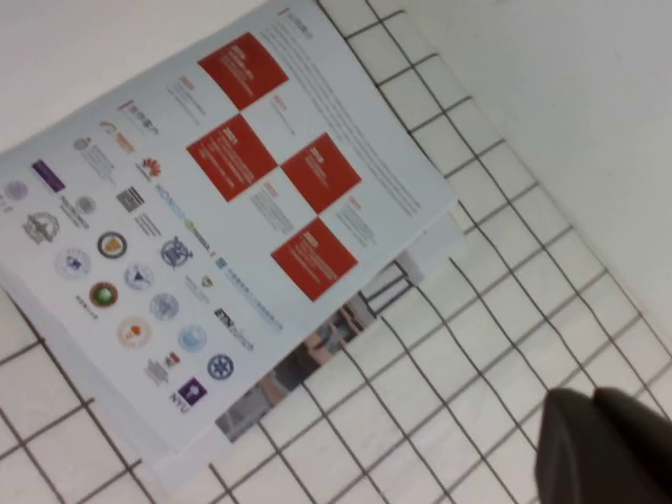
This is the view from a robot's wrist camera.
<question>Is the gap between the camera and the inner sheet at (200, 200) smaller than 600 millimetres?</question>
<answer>Yes.</answer>
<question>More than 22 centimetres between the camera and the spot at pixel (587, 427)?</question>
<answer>No.</answer>
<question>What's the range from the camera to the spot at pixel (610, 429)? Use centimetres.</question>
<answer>9.8</answer>
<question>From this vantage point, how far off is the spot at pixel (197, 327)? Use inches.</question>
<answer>16.2</answer>
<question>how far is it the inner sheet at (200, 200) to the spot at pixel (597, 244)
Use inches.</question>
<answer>13.1</answer>
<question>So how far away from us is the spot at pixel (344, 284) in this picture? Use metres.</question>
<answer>0.456</answer>
